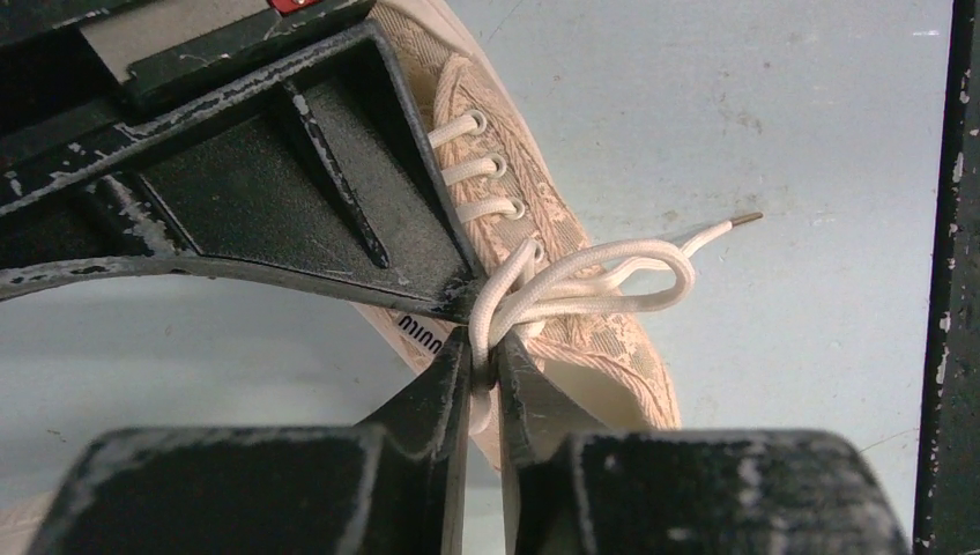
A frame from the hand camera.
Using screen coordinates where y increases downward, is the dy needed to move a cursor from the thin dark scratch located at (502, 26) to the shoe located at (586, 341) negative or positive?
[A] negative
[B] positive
B
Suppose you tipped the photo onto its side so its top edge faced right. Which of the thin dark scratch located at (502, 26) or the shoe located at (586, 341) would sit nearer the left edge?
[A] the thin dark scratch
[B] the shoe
B
